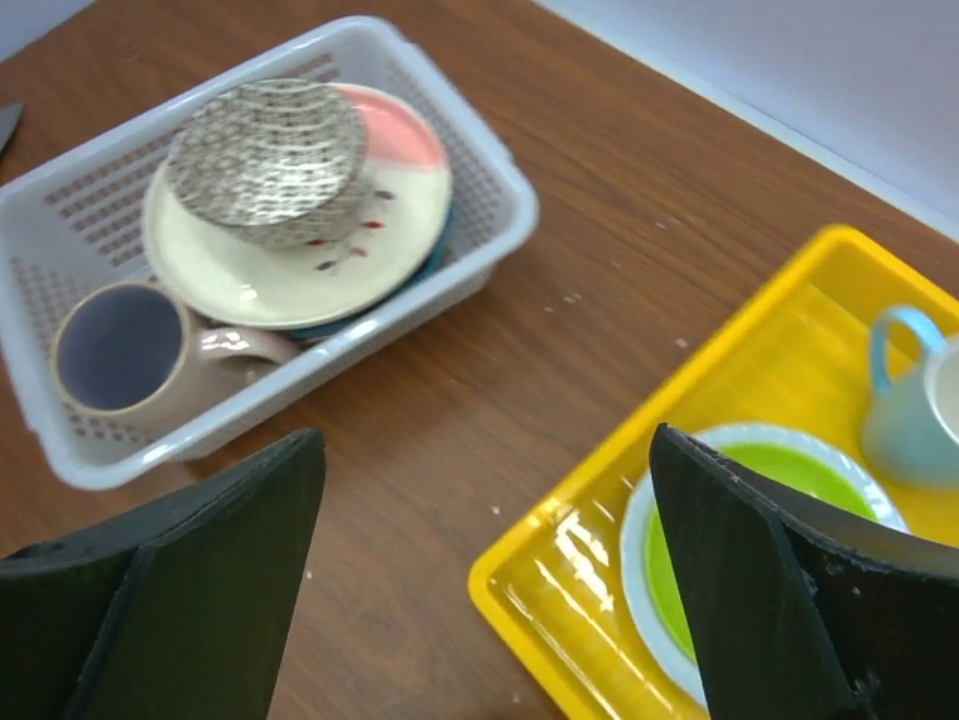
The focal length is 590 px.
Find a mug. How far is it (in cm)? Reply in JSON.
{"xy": [135, 359], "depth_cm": 35.7}
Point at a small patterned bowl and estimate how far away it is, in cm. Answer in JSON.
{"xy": [267, 158], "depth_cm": 34.8}
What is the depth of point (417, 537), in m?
0.421
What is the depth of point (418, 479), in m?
0.437
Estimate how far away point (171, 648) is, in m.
0.080
